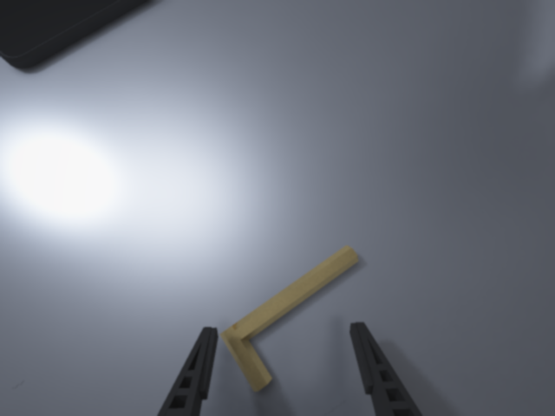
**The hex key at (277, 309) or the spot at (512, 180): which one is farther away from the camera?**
The spot at (512, 180).

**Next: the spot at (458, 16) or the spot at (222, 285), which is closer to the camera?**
The spot at (222, 285).

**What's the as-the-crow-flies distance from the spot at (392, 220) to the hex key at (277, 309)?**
Around 0.067 m.

